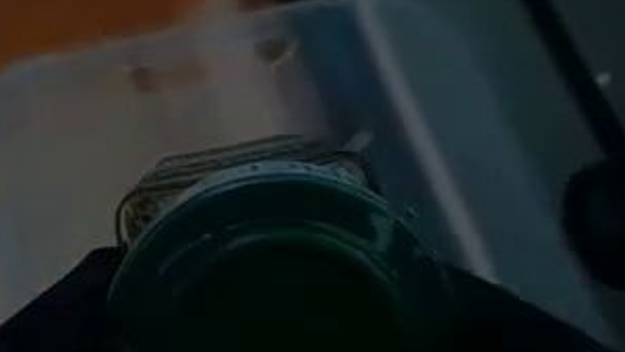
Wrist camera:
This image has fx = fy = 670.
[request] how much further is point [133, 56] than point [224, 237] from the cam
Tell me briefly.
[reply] Just about 16.4 cm.
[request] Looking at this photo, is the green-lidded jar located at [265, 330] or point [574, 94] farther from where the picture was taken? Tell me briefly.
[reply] It's point [574, 94].
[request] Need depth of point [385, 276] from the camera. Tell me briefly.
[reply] The depth is 8.1 cm.
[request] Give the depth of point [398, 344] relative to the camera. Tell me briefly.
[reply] Maybe 8.2 cm.
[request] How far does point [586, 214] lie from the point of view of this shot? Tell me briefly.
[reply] Close to 133.1 cm.
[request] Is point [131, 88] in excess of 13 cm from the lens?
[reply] Yes
